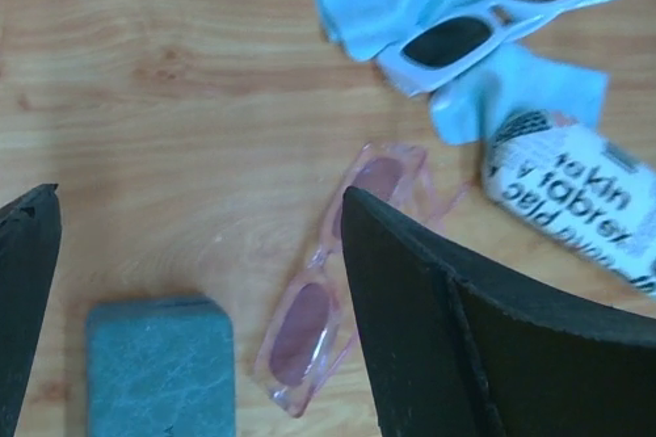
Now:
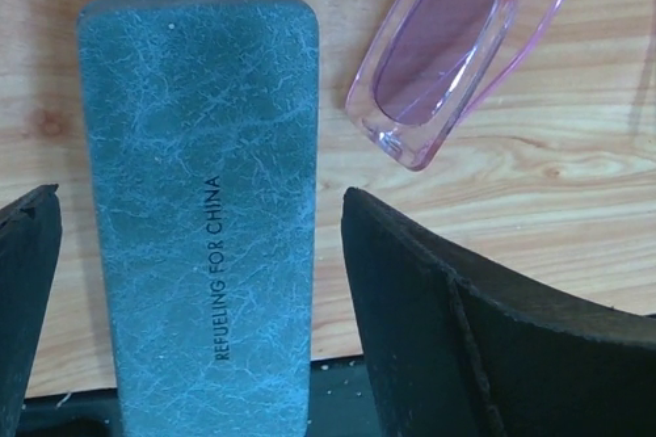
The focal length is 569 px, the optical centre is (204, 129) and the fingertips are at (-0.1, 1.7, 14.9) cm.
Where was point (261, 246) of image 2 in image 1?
out of view
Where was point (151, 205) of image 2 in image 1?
out of view
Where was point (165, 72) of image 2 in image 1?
[143, 356]
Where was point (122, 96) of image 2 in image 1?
[116, 372]
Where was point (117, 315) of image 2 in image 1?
out of view
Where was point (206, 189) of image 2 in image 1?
[165, 435]
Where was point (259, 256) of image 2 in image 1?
out of view
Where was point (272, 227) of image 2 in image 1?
out of view
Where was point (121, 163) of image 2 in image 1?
[111, 418]
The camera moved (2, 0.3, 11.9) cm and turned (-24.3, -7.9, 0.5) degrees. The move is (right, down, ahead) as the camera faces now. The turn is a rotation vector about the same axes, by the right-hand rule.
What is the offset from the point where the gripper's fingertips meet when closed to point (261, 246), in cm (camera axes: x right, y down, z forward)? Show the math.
Same point in image 1: out of view, so can't triangulate
Depth by eye ≈ 17.1 cm
Right of the camera = (x − centre x) × depth ÷ focal length = (261 − 204) × 17.1 ÷ 569 = 1.7 cm
Down from the camera = (y − centre y) × depth ÷ focal length = (246 − 129) × 17.1 ÷ 569 = 3.5 cm
Offset = (right, down, depth) − fingertips = (1.7, 3.5, 17.1) − (-0.1, 1.7, 14.9) = (1.8, 1.8, 2.2) cm
Between the fingers? no
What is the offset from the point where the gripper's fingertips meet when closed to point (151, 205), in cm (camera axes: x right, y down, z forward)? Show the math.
Same point in image 1: out of view, so can't triangulate
Depth by eye ≈ 16.4 cm
Right of the camera = (x − centre x) × depth ÷ focal length = (151 − 204) × 16.4 ÷ 569 = -1.5 cm
Down from the camera = (y − centre y) × depth ÷ focal length = (205 − 129) × 16.4 ÷ 569 = 2.2 cm
Offset = (right, down, depth) − fingertips = (-1.5, 2.2, 16.4) − (-0.1, 1.7, 14.9) = (-1.4, 0.5, 1.5) cm
Between the fingers? maybe
